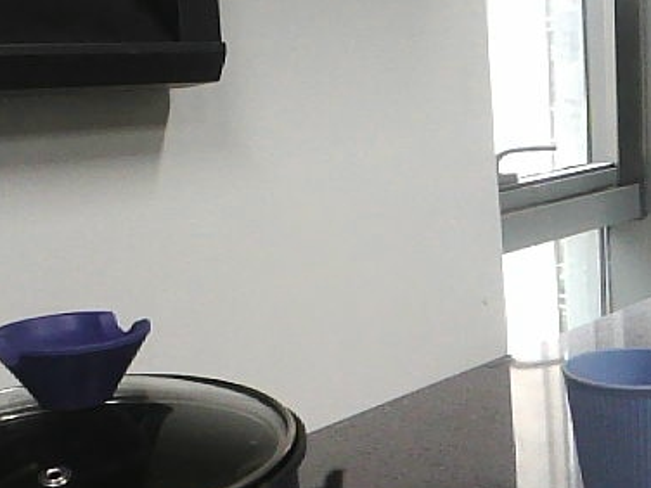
> Which border of the frame, right or left, lies nearest the blue cone knob near (71, 357)?
Left.
> Suppose we store range-from-camera for the blue cone knob near (71, 357) and the pale blue ribbed cup near (638, 400). Which gets the maximum of the two ranges, the blue cone knob near (71, 357) or the pale blue ribbed cup near (638, 400)?
The pale blue ribbed cup.
> Which of the pale blue ribbed cup near (638, 400) or the blue cone knob near (71, 357) would a ball rolled straight from the camera at constant speed take longer to hit, if aimed at each in turn?
The pale blue ribbed cup.
> If the pale blue ribbed cup near (638, 400) tows the blue cone knob near (71, 357) behind it, which way is the pair heading in the image, right or left?
Right.
> If this photo were flipped left to right, which half would the pale blue ribbed cup near (638, 400) appear in, right or left?
Left.
